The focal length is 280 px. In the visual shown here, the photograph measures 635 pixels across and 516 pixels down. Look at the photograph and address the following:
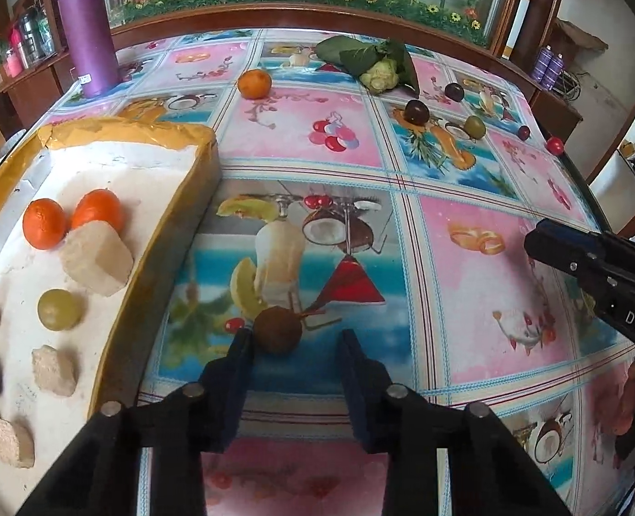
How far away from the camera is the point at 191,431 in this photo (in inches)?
2.30

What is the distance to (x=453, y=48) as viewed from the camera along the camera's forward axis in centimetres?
84.1

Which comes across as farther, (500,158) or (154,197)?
(500,158)

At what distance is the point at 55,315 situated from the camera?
0.095 m

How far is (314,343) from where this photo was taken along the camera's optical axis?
0.419 feet

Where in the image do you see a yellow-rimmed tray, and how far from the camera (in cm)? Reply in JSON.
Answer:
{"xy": [124, 131], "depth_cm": 14.6}

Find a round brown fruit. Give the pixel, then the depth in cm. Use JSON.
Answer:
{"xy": [278, 332], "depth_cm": 11.1}

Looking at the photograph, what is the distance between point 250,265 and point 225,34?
414 mm

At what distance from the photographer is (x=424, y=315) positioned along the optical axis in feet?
0.464

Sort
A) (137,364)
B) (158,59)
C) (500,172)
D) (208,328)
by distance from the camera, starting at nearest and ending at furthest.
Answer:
(137,364), (208,328), (500,172), (158,59)

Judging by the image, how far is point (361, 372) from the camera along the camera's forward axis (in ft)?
0.291

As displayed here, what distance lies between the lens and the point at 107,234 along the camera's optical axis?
4.24 inches

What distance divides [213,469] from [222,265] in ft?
0.336

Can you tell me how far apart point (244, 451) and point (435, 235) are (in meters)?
0.163

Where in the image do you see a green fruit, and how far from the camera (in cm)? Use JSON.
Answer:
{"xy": [59, 309], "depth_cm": 9.6}

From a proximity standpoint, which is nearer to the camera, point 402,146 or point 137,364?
point 137,364

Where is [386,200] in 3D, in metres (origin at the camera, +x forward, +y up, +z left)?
(0.180, 0.038, -0.046)

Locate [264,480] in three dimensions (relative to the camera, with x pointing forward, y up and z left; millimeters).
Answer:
(91, -95, 20)

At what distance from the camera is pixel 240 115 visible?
21.9 cm

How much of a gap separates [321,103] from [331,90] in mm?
38
